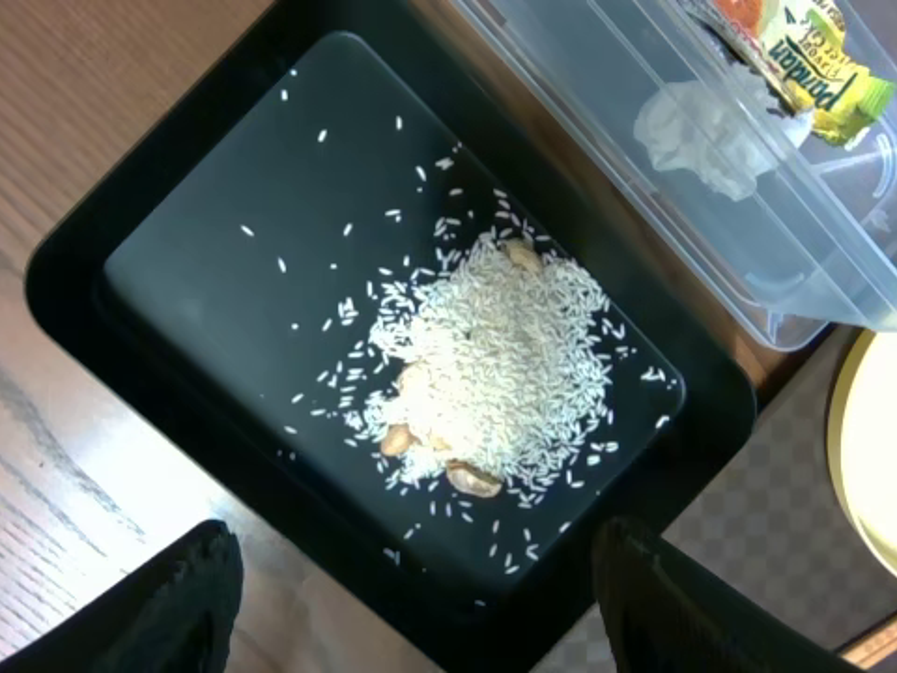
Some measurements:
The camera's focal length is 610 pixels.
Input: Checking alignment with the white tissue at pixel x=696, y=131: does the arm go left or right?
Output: Relative to the gripper, the white tissue at pixel x=696, y=131 is on the right.
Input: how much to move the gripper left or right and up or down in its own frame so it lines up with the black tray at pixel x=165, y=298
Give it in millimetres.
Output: In the gripper's own frame, pointing the fingers straight at the black tray at pixel x=165, y=298 calls for a shift of 110 mm left and 31 mm down.
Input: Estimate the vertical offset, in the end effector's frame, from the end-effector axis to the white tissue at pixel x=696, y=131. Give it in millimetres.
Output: In the tool frame, the vertical correction needed to align with the white tissue at pixel x=696, y=131 is 41 mm up.
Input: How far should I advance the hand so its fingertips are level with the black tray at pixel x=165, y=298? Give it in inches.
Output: The remaining forward travel before the fingers are even with the black tray at pixel x=165, y=298 is 7.1 in.
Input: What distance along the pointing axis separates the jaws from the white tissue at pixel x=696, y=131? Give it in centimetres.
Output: The approach depth from the fingertips to the white tissue at pixel x=696, y=131 is about 17.4 cm.
